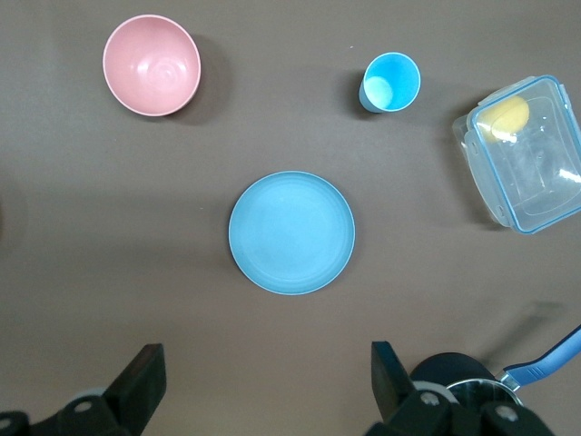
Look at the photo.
Distance of the spot at (182, 34) from the lens? A rough figure will do. around 49cm
Which one's nearer, the spot at (114, 392) or the spot at (47, 225)? the spot at (114, 392)
Which of the spot at (124, 389) and the spot at (356, 75) is the camera farther from? the spot at (356, 75)
Compute the depth of the spot at (164, 19) in camera coordinates. A rough figure will do. around 48cm
Give me the depth of the spot at (232, 16). A rough figure will do. around 53cm
Report the point-to-point distance between the spot at (114, 392) and the spot at (164, 19). A rough figure will do. around 51cm
